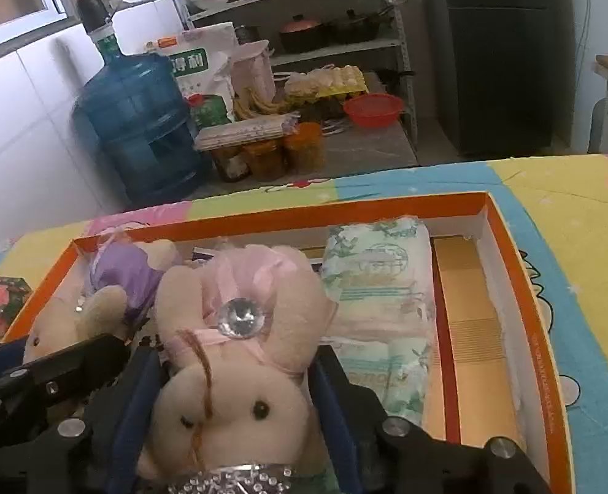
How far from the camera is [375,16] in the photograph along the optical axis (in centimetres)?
155.8

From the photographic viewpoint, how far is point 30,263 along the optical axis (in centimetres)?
31.7

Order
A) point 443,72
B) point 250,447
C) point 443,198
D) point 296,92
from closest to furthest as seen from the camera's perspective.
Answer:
point 250,447, point 443,198, point 296,92, point 443,72

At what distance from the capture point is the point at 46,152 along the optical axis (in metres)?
0.70

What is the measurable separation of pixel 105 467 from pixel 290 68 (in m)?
1.92

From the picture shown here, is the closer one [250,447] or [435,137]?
[250,447]

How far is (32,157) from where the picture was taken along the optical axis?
2.148 ft

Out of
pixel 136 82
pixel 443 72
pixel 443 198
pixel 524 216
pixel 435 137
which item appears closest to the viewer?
pixel 443 198

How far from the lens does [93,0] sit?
657 mm

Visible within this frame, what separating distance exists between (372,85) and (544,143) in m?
1.12

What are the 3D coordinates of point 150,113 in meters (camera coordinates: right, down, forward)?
(-0.368, -0.334, 0.834)

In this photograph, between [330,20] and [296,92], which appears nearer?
[296,92]

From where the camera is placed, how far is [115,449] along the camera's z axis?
2.48 inches

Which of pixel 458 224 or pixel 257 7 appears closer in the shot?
pixel 458 224

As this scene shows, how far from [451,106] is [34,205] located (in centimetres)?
179.3

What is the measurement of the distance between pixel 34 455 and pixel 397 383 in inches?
4.45

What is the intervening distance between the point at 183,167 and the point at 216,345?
914 mm

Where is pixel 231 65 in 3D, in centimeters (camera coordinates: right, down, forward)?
(-22.5, -62.0, 115.9)

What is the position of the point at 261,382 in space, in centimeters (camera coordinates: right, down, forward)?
(-1.0, 3.6, 9.5)

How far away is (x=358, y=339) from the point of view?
145mm

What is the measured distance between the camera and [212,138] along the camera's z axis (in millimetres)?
912

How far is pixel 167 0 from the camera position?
1.38 meters

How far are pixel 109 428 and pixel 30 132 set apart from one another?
2.820 feet
